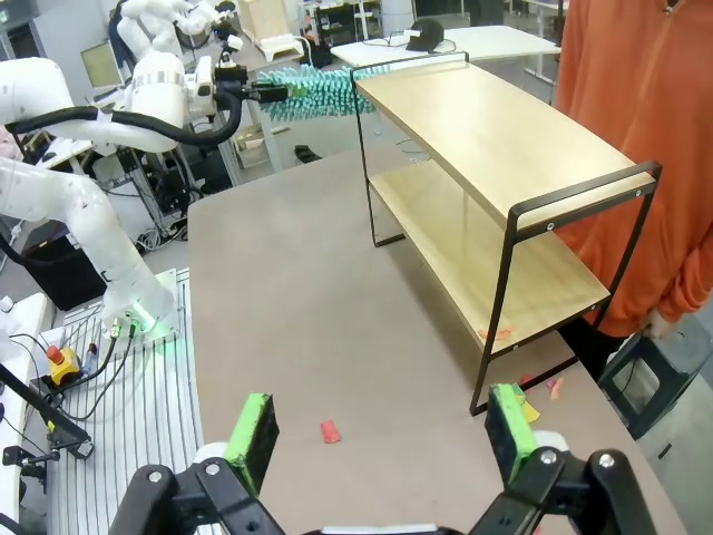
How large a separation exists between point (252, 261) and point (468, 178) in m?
0.582

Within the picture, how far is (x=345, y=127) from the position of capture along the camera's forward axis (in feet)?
10.196

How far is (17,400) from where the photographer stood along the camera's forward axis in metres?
0.678

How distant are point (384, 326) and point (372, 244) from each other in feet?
0.672

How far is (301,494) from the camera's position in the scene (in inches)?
19.36

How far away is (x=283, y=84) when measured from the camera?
2.346ft

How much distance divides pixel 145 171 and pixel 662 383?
112.38 inches

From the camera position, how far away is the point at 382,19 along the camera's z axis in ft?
12.812

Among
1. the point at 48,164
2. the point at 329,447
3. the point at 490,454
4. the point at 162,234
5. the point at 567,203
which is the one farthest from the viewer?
the point at 162,234

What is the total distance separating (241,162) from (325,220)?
213.4 cm

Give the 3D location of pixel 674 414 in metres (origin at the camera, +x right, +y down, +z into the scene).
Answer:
(1.233, 0.529, 1.126)

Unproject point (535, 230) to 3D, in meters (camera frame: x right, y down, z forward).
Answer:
(0.147, -0.038, 0.302)

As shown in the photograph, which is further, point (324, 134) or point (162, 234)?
point (324, 134)

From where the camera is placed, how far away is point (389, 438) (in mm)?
534

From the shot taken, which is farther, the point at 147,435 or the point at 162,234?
the point at 162,234

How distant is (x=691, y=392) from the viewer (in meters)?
1.162

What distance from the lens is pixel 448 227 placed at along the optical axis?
1.891ft
